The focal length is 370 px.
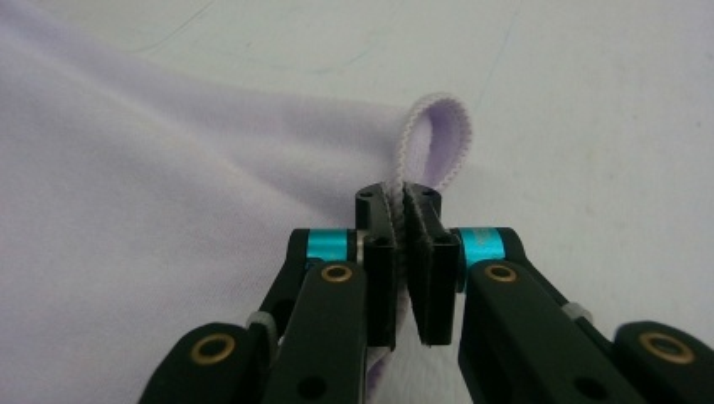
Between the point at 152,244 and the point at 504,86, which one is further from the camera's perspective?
the point at 504,86

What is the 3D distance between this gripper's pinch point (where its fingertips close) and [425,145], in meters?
0.044

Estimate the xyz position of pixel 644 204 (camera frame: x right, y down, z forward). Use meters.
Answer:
(0.115, 0.001, 0.146)

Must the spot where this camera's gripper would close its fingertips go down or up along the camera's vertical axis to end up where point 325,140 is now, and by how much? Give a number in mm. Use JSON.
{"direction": "up", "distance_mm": 34}

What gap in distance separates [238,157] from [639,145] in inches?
7.17

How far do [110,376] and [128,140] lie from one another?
0.111 meters

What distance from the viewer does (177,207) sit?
6.40 inches

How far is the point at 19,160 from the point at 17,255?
0.062 m

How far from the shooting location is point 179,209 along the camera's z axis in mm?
162

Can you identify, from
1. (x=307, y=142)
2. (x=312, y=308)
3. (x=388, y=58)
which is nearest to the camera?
(x=312, y=308)

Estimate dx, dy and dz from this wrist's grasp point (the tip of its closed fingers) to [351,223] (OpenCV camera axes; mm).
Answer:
(-11, 2, 31)

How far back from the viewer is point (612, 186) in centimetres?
15.2

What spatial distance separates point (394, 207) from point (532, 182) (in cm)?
7.5

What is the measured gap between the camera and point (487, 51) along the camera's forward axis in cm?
20.6

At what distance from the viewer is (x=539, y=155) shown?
163mm

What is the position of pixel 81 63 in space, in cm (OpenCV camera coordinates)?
(-16.4, -8.3, 21.7)

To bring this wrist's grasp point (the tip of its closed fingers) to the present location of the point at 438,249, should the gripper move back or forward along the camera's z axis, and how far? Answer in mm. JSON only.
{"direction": "back", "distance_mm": 35}

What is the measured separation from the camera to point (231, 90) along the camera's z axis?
0.203m

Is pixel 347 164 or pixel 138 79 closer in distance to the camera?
pixel 347 164

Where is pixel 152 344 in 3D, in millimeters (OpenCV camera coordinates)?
(-74, 52, 131)

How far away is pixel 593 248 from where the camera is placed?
13.8 centimetres

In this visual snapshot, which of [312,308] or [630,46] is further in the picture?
[630,46]

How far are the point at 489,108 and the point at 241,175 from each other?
12.4cm

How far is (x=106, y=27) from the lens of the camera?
0.258 metres

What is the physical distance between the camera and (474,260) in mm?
79

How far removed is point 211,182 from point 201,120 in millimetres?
40

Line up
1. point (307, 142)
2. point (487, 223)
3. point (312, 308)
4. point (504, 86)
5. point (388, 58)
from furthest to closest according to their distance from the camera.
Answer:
point (388, 58) > point (504, 86) > point (307, 142) > point (487, 223) > point (312, 308)
